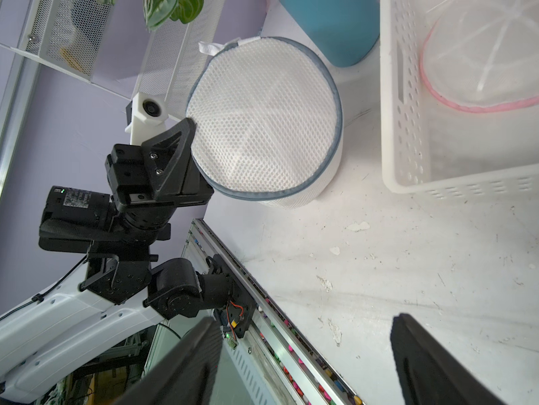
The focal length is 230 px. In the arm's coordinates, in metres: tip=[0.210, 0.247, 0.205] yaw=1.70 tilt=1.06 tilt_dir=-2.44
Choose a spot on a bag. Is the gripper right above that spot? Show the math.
Bag: at (263, 115)
Where the gripper would land: (441, 306)
Error right in the picture ≈ -0.081 m
Error up in the picture ≈ 0.162 m
Picture right, in the arm's axes = (cos(yaw), sin(yaw)) = (cos(1.70), sin(1.70)) = (-0.129, 0.992)
Picture up, in the arm's axes = (-sin(yaw), cos(yaw)) = (-0.992, -0.129)
Move = error right × picture right + error up × picture up = -0.081 × (-0.129, 0.992) + 0.162 × (-0.992, -0.129) = (-0.150, -0.101) m
New position = tip + move = (0.210, 0.247) + (-0.150, -0.101) = (0.060, 0.146) m
Length of the move = √((-0.150)² + (-0.101)²) = 0.181 m
Lined up (within 0.02 m)? 0.181 ≥ 0.02, so no
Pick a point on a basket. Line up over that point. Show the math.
Basket: at (390, 104)
Where the gripper would land: (441, 306)
Error right in the picture ≈ 0.011 m, ignoring height (the point only appears left of the landing spot because of the viewpoint)
Error up in the picture ≈ 0.166 m
Picture right, in the arm's axes = (cos(yaw), sin(yaw)) = (cos(1.70), sin(1.70)) = (-0.129, 0.992)
Picture up, in the arm's axes = (-sin(yaw), cos(yaw)) = (-0.992, -0.129)
Move = error right × picture right + error up × picture up = 0.011 × (-0.129, 0.992) + 0.166 × (-0.992, -0.129) = (-0.166, -0.011) m
New position = tip + move = (0.210, 0.247) + (-0.166, -0.011) = (0.044, 0.236) m
Length of the move = √((-0.166)² + (-0.011)²) = 0.166 m
Already lined up (within 0.02 m)? 0.166 ≥ 0.02, so no
